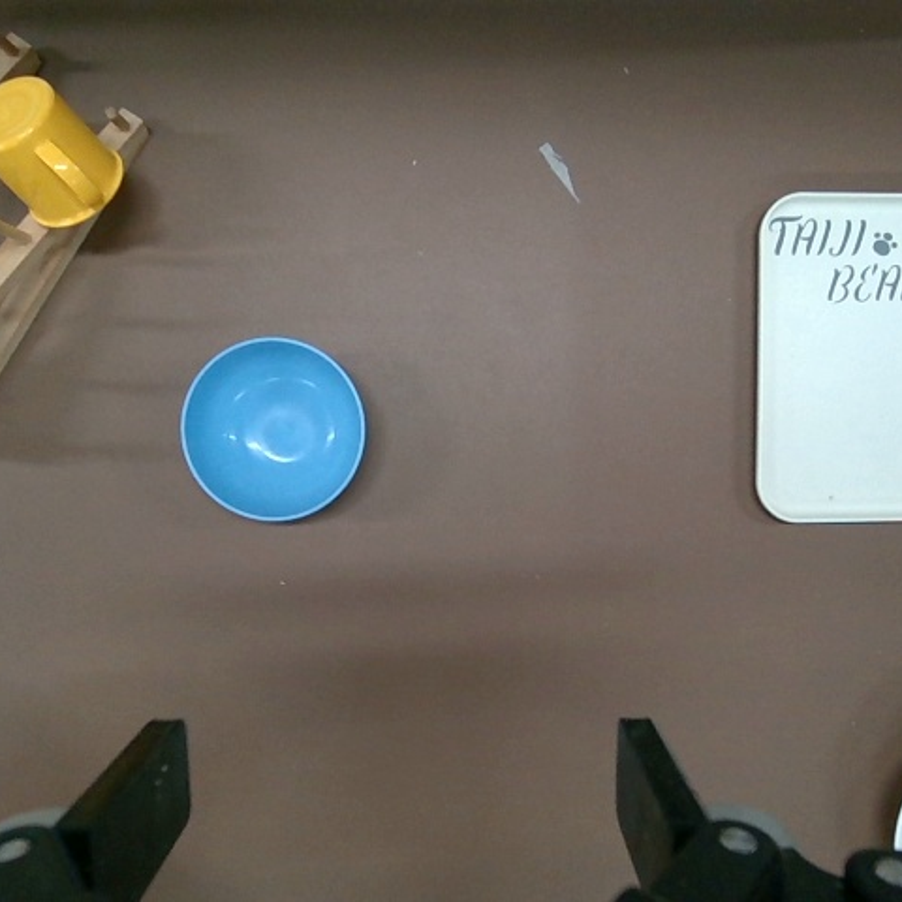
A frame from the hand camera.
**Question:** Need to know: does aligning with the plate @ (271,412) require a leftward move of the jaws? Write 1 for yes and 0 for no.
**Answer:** 1

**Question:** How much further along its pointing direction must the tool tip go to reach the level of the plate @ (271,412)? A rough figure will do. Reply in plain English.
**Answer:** It's 41 cm.

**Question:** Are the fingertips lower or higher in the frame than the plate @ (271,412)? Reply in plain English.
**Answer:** The fingertips are lower in the frame.

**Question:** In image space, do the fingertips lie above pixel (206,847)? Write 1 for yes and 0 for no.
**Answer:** 1.

